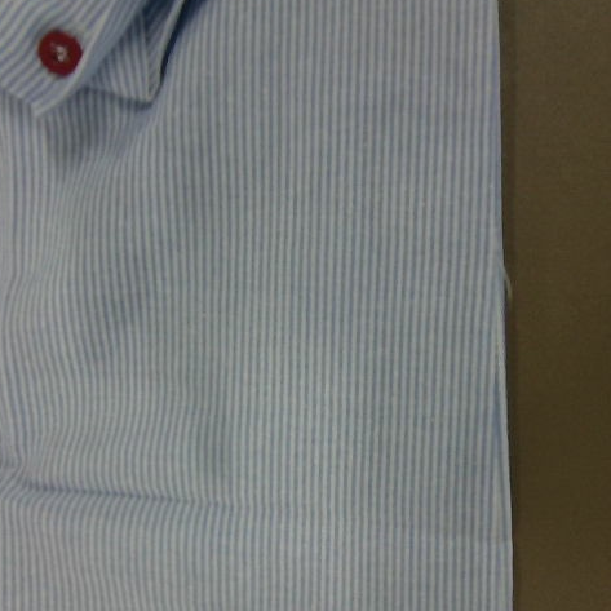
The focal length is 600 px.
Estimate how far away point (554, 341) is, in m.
0.170
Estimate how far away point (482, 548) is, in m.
0.174
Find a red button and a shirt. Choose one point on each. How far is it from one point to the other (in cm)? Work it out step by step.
Red button: pixel (58, 49), depth ≈ 17.8 cm
Shirt: pixel (221, 271), depth ≈ 18.2 cm
Gap in the image plane ≈ 8.2 cm
Depth gap = 18.2 - 17.8 = 0.4 cm
Distance = sqrt(gap in the image plane^2 + depth gap^2) = sqrt(8.2^2 + 0.4^2) = 8.2 cm
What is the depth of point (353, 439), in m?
0.178
